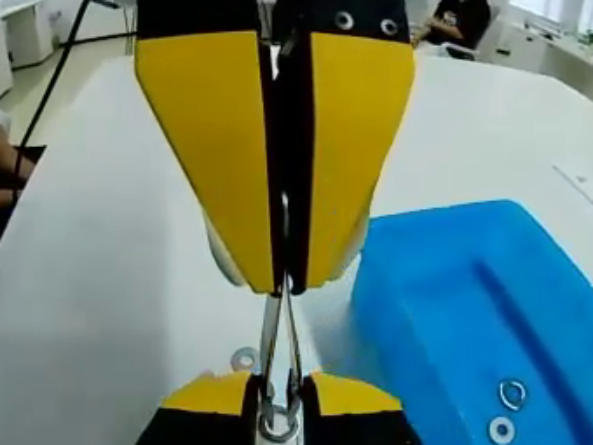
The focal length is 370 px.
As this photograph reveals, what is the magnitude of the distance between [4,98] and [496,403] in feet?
11.85

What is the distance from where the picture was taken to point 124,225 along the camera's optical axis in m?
0.24

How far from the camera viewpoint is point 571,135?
1.555ft

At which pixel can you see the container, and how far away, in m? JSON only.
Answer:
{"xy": [560, 308], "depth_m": 0.170}

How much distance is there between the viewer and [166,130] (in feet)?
0.18

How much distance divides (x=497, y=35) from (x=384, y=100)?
3987mm

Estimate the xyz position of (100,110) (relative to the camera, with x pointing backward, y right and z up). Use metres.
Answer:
(-0.381, -0.234, 0.132)

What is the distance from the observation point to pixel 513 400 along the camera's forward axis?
155mm

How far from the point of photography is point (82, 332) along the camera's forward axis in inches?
6.71

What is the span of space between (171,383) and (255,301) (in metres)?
0.07

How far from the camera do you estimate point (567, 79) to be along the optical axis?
2319mm

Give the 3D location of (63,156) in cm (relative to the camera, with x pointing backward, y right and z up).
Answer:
(-30.2, -22.5, 6.3)

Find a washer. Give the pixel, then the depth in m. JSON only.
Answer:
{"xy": [278, 426], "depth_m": 0.147}

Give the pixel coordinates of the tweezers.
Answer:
(278,341)

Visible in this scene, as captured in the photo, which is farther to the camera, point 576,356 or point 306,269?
point 576,356

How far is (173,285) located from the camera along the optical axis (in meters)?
0.20

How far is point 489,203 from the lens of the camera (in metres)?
0.20

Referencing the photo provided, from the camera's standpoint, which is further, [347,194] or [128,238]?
[128,238]

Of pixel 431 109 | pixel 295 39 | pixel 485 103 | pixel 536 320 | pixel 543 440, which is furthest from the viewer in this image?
pixel 485 103

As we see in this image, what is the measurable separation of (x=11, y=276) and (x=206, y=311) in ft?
0.46
